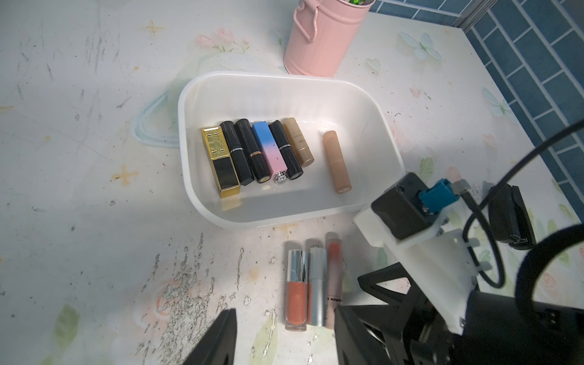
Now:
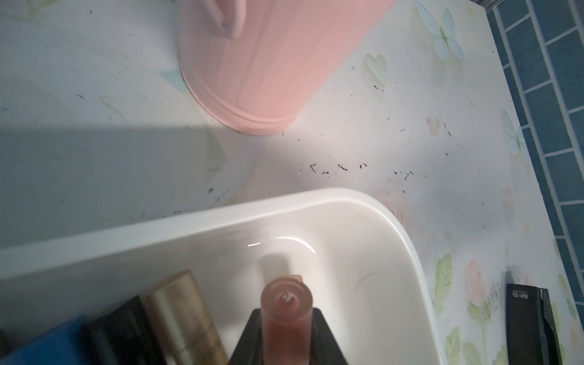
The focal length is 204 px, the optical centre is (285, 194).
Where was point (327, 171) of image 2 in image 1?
hidden
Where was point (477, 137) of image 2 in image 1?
[456, 102]
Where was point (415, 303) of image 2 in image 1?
[379, 121]
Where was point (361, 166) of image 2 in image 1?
hidden
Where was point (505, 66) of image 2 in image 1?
[487, 62]
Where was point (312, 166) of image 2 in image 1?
hidden
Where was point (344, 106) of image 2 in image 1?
[355, 80]
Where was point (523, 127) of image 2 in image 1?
[510, 101]
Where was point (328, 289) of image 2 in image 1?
[349, 149]
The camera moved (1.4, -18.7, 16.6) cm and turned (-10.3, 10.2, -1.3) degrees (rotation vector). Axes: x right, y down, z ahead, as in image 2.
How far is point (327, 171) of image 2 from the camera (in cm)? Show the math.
Same point in image 1: hidden, so can't triangulate
Depth by eye ≈ 16.8 cm
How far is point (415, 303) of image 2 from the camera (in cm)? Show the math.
Same point in image 1: (379, 121)
Lens distortion: small, but non-square pixels can throw off triangulation
Depth by eye ≈ 10.1 cm
